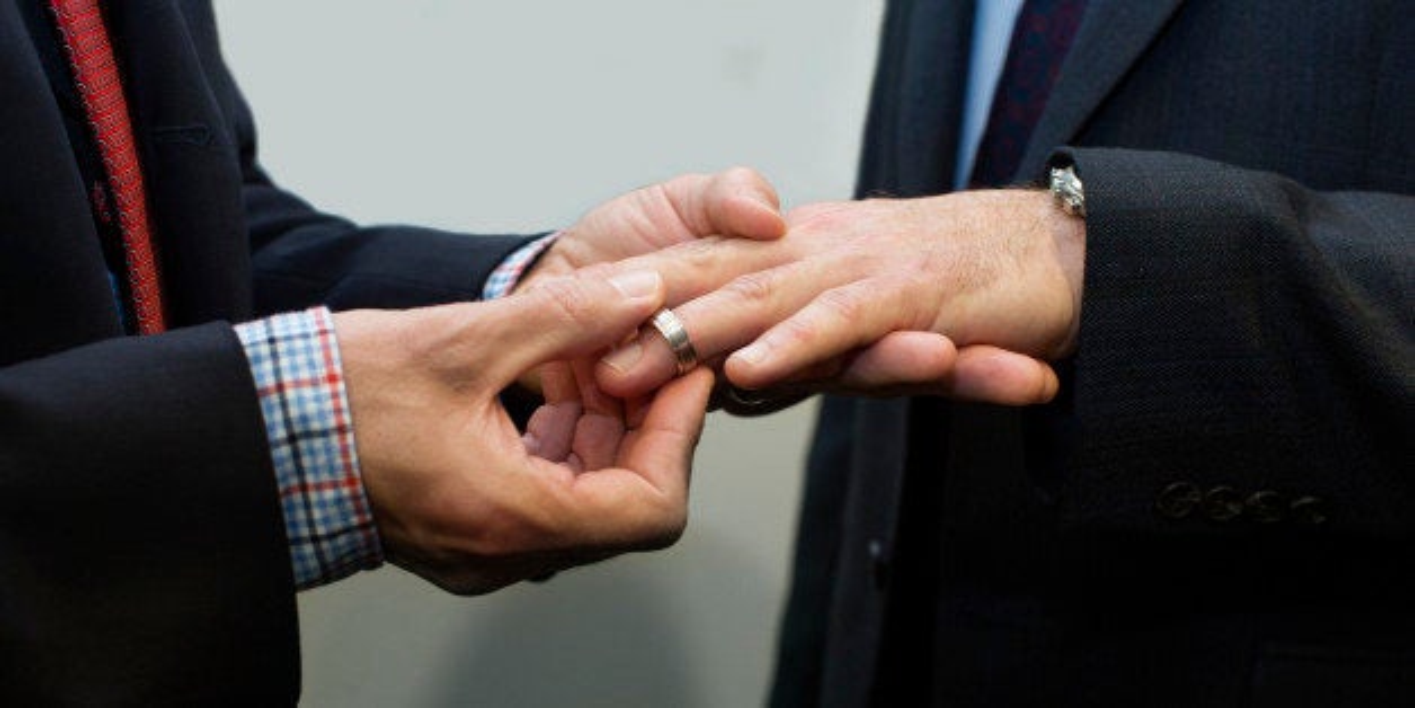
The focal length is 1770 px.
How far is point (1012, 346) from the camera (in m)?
0.69
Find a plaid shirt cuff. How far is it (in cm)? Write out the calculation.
Location: (312, 445)
Edges: (285, 314), (339, 578)
Apparent size = sqrt((339 - 285)**2 + (578 - 314)**2) = 269 px
Real size ~ 9.0 cm
Depth = focal length * real size / apparent size = 1770 * 9.0 / 269 = 59.2 cm
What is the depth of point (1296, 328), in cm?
64.4
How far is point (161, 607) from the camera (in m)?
0.56
